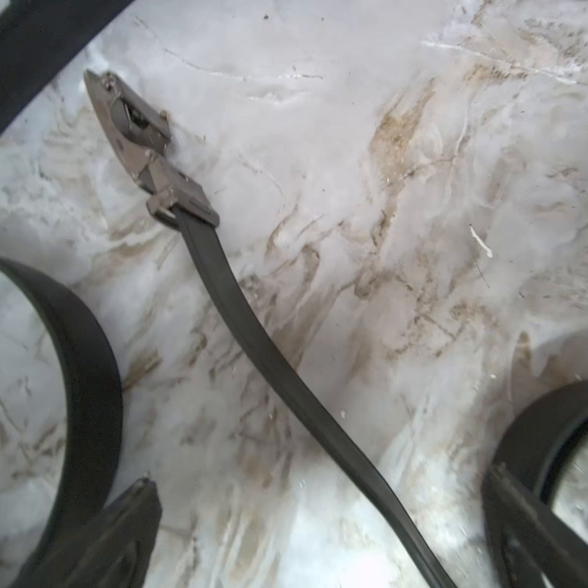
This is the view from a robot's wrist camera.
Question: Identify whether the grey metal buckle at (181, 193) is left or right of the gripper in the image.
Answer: left

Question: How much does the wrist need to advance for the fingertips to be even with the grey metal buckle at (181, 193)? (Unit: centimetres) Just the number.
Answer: 9.4

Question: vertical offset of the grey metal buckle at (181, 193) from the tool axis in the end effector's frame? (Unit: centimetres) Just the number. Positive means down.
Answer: -6.3

